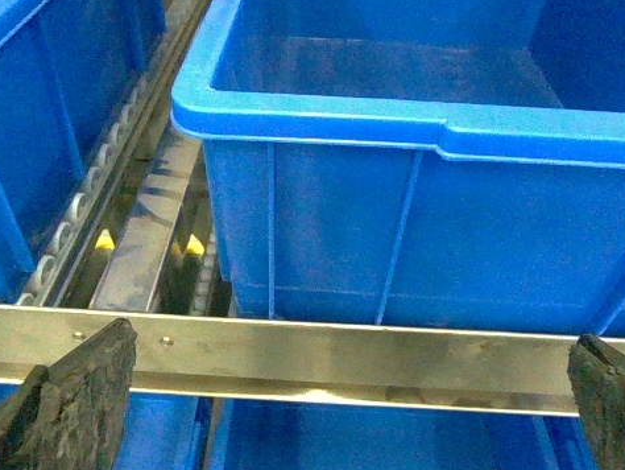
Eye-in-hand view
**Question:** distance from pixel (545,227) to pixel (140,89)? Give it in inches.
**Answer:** Just about 16.6 in.

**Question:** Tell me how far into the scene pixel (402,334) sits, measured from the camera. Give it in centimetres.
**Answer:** I'd say 28.7 cm.

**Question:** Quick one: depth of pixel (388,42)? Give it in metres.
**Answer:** 0.656 m from the camera.

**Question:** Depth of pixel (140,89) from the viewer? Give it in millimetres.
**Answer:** I'd say 531 mm.

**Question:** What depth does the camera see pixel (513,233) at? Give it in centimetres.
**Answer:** Looks like 26.6 cm.

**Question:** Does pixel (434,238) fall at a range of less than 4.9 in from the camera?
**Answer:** No.

